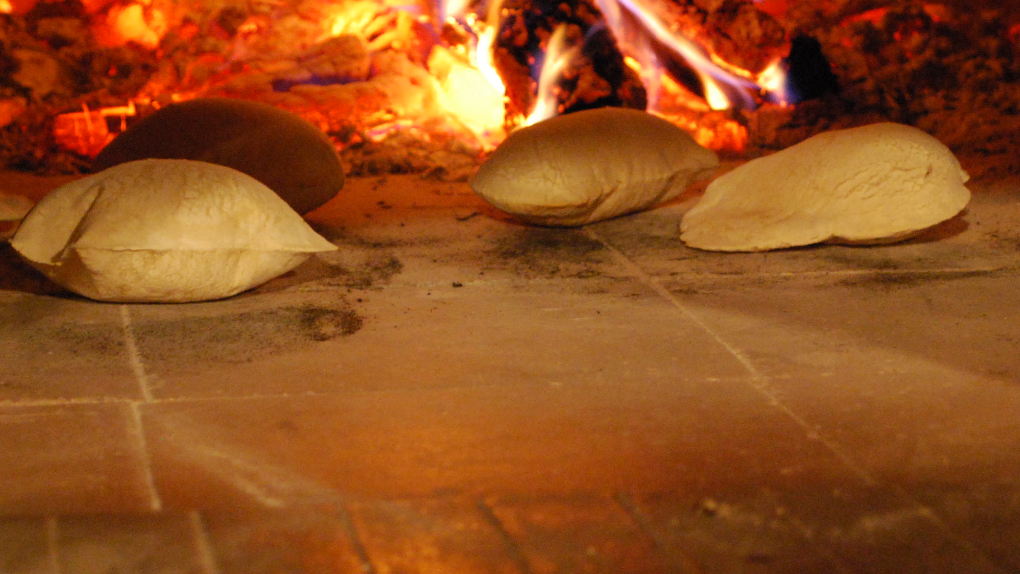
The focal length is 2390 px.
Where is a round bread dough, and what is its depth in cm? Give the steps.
Position in the image: (163, 234)
Edge pixels: (11, 238), (330, 242)
Apparent span = √((330 − 11)² + (242 − 238)²) = 319 px
True span ≈ 14.5 cm
Depth = focal length × true span ÷ apparent span = 2390 × 14.5 ÷ 319 = 108.6 cm
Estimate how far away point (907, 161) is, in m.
1.187
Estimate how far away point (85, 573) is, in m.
0.782
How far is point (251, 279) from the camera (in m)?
1.104
